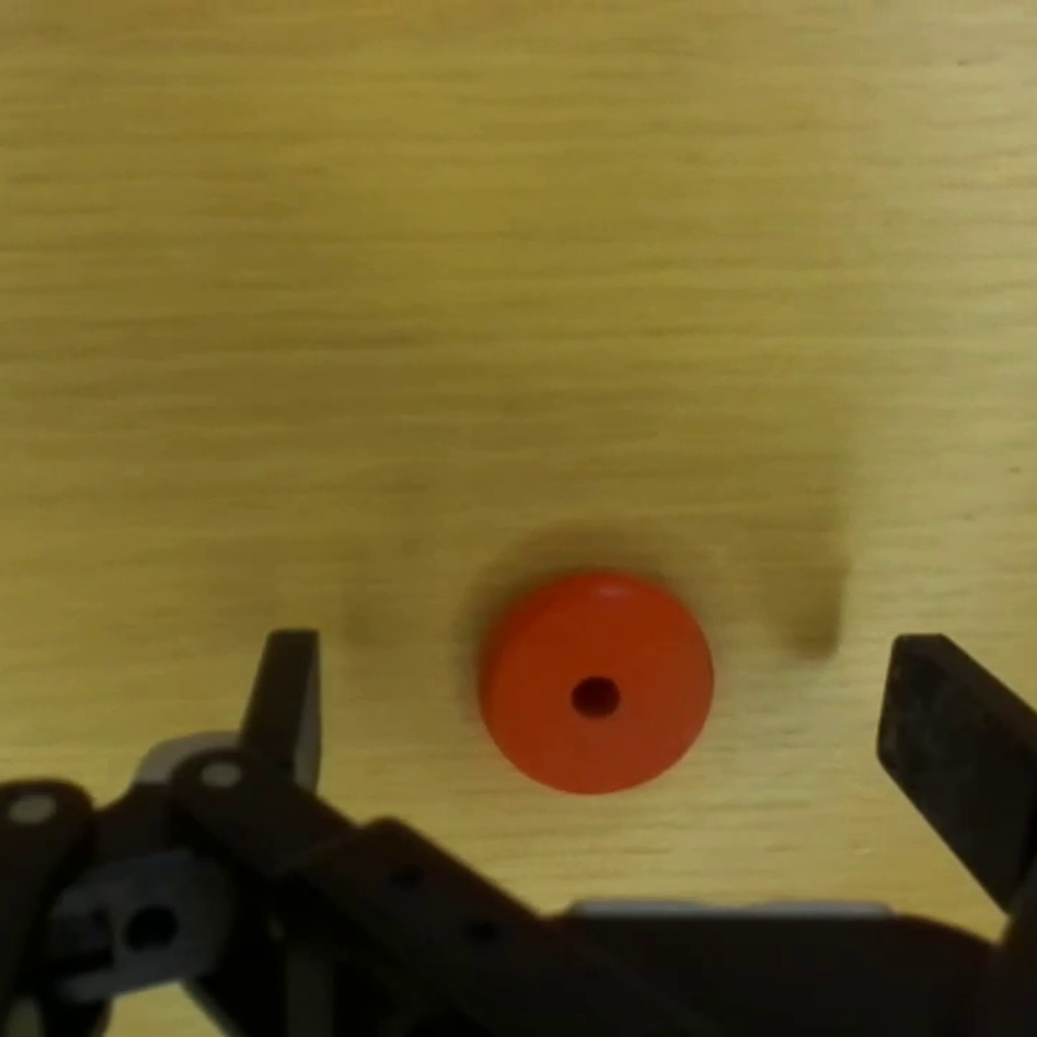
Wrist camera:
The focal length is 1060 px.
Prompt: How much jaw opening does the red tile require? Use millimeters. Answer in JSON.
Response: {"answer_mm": 37}

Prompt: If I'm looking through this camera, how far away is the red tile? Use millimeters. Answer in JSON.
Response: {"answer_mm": 165}

